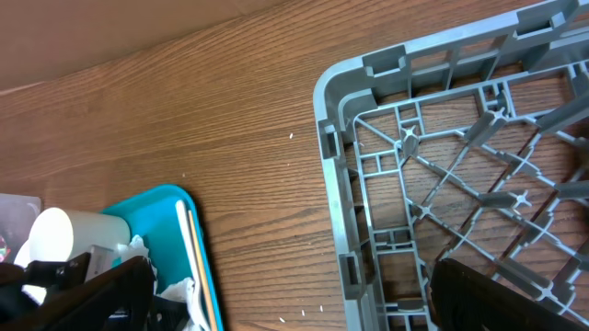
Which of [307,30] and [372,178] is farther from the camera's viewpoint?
[307,30]

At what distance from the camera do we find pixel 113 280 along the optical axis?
75mm

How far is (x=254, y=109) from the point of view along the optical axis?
35.7 cm

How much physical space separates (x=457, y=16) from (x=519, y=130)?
0.122 meters

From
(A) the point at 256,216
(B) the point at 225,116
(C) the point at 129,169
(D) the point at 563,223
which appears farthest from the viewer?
(C) the point at 129,169

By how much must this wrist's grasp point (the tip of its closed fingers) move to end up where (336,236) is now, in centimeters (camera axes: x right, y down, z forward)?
(3.0, 1.4, 10.6)

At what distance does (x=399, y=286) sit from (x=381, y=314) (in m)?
0.036

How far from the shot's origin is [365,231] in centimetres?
28.3

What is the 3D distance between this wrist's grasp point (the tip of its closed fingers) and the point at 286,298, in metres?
0.241

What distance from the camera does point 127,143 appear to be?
430 mm

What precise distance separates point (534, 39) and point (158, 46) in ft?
1.430

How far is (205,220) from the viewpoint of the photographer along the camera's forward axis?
1.186 ft

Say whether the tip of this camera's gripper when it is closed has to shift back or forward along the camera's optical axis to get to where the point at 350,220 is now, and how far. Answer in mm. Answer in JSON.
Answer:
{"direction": "forward", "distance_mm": 122}

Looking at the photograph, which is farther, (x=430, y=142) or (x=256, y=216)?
(x=256, y=216)

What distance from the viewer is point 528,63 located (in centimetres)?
23.8

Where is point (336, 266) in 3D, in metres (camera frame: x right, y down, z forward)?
(0.044, 0.102, 0.297)

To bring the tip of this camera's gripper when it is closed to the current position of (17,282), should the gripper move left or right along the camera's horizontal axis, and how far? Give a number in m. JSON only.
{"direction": "left", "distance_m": 0.189}

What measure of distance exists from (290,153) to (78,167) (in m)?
0.358

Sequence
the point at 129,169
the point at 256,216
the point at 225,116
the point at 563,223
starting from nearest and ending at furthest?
the point at 563,223
the point at 256,216
the point at 225,116
the point at 129,169

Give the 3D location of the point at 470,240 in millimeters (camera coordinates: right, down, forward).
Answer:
(154, 66, 257)

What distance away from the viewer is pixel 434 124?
27.7 cm

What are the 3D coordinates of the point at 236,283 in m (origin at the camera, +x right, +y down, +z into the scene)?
(-0.062, 0.134, 0.335)

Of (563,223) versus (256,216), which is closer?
(563,223)

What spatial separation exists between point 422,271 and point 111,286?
0.257 metres

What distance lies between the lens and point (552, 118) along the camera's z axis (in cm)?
23.1

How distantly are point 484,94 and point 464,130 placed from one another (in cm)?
3.5

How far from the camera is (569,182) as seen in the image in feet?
0.762
